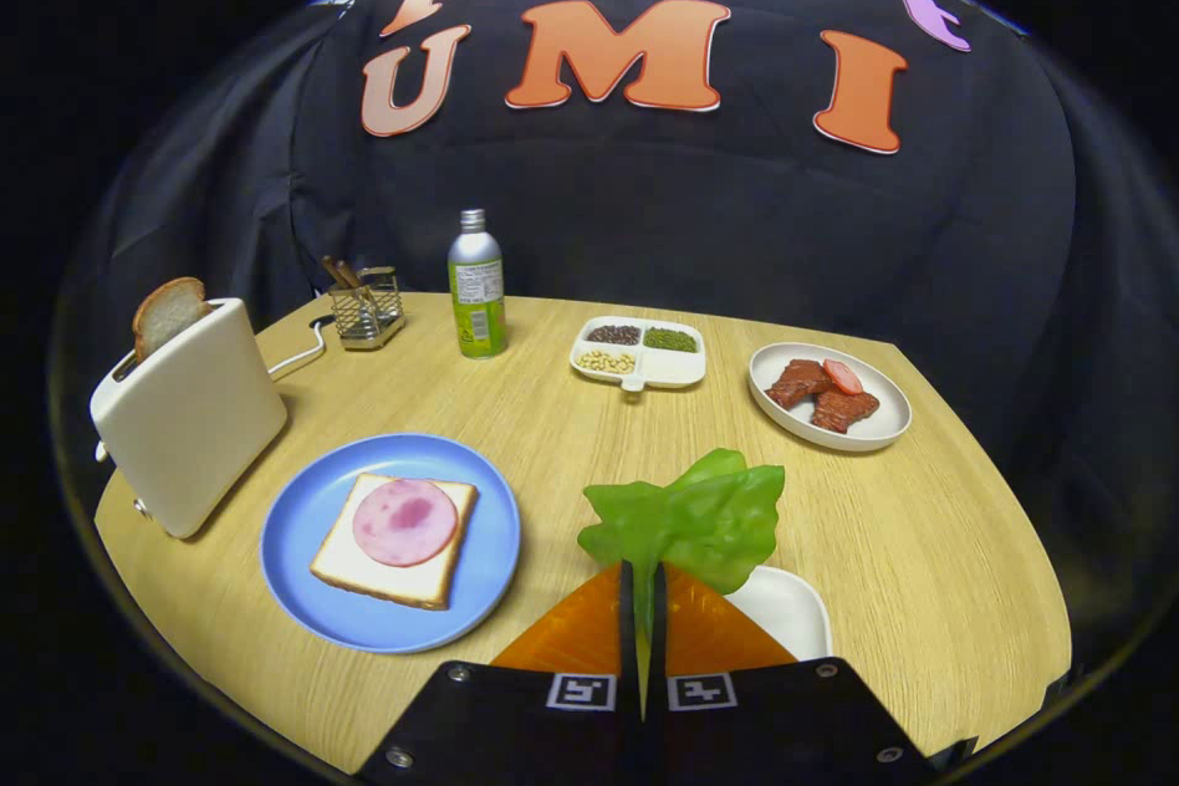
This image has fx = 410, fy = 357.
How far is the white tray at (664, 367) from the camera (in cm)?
50.5
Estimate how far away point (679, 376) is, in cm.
46.2
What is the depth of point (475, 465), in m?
0.294
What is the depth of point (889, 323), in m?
0.690
